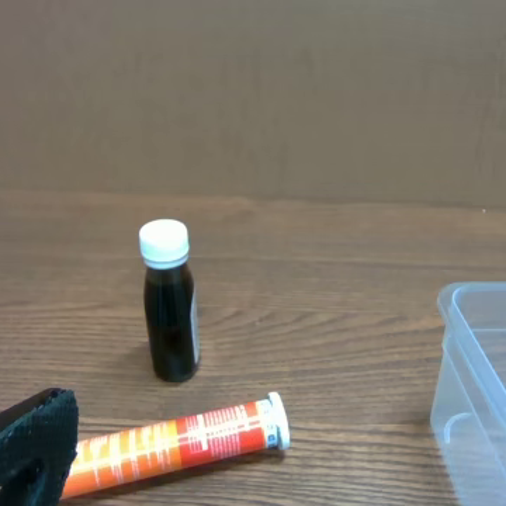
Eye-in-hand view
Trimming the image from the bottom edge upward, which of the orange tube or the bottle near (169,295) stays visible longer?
the bottle
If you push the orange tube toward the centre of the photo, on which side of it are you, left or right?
left
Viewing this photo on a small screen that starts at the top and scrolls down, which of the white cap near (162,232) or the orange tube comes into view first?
the white cap
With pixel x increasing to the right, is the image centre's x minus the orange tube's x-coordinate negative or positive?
positive
